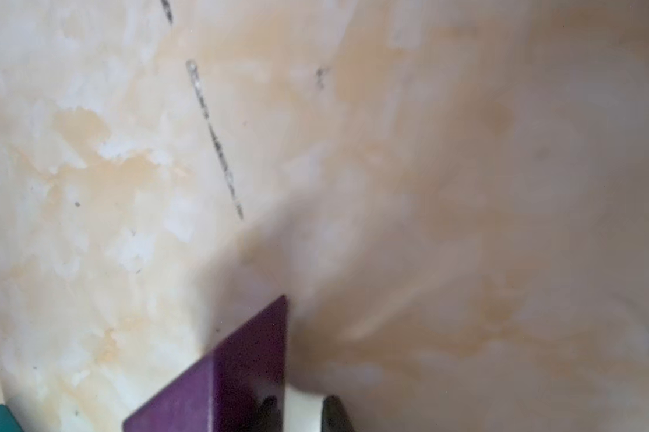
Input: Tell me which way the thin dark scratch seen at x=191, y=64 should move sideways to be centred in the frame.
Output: Right.
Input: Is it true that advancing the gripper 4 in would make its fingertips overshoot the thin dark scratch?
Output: Yep.
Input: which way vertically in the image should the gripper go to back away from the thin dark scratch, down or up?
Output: Down.
